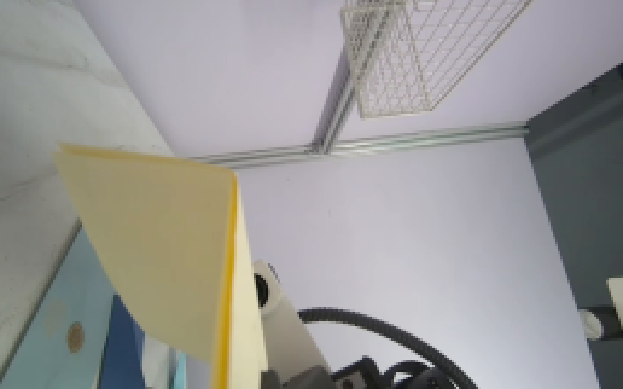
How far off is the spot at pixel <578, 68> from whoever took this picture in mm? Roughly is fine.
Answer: 735
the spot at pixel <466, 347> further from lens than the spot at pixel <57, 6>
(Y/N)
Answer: Y
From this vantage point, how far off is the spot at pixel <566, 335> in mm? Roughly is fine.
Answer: 817
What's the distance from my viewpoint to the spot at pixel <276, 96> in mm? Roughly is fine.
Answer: 597
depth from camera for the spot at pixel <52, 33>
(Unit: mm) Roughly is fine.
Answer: 270
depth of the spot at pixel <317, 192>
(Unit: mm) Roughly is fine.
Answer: 813
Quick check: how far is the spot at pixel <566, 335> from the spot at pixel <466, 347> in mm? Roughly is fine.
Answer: 247
